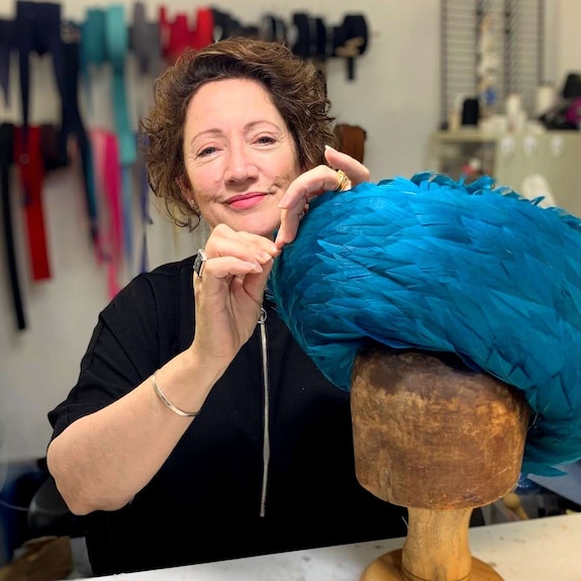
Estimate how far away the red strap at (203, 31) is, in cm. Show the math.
Opposite edges: (201, 7), (201, 48)
Physical size ≈ 7.8 cm
Size in the image = 48 - 7 = 41 px
Focal length ≈ 630 px
Depth = focal length * physical size / size in the image = 630 * 7.8 / 41 = 119.9 cm
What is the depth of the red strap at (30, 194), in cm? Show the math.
Opposite edges: (25, 127), (40, 281)
Physical size ≈ 32.6 cm
Size in the image = sqrt((40 - 25)^2 + (281 - 127)^2) = 155 px
Depth = focal length * physical size / size in the image = 630 * 32.6 / 155 = 132.5 cm
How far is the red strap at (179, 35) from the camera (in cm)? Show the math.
Opposite edges: (182, 13), (173, 62)
Physical size ≈ 9.1 cm
Size in the image = sqrt((182 - 173)^2 + (62 - 13)^2) = 50 px
Depth = focal length * physical size / size in the image = 630 * 9.1 / 50 = 114.7 cm
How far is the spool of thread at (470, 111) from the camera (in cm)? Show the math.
Opposite edges: (470, 96), (470, 126)
Physical size ≈ 6.9 cm
Size in the image = 126 - 96 = 30 px
Depth = focal length * physical size / size in the image = 630 * 6.9 / 30 = 144.9 cm
